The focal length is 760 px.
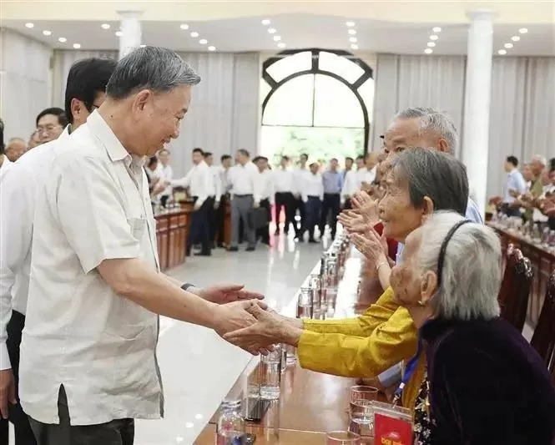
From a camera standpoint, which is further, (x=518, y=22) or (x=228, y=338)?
(x=518, y=22)

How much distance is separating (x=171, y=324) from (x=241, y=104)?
10388 millimetres

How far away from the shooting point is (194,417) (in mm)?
3986

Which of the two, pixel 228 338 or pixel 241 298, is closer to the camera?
pixel 228 338

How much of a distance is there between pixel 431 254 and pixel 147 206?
2.47ft

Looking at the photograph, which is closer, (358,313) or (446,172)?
(446,172)

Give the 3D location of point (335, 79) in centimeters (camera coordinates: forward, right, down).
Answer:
(1653, 125, -310)

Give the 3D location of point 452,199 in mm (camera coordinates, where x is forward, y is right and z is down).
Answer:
(1789, 412, -53)

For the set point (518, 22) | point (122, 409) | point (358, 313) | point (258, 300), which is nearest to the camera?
point (122, 409)

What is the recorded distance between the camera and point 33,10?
12.8 m

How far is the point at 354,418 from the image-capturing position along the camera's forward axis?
5.98ft

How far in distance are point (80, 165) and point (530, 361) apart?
1.01m

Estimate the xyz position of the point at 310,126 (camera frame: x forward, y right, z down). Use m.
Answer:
(16.72, 0.71, -2.11)

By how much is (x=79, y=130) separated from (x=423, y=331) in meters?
0.92

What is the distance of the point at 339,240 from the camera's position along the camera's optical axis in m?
6.17

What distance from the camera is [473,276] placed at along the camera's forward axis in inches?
55.6

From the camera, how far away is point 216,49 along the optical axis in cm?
1573

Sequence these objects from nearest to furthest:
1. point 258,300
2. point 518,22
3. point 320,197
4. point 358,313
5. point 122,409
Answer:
point 122,409 → point 258,300 → point 358,313 → point 518,22 → point 320,197

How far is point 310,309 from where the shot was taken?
3084 mm

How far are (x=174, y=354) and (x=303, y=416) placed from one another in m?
3.43

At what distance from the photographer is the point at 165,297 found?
1692 mm

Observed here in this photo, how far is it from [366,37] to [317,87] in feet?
9.33

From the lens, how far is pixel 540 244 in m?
6.80
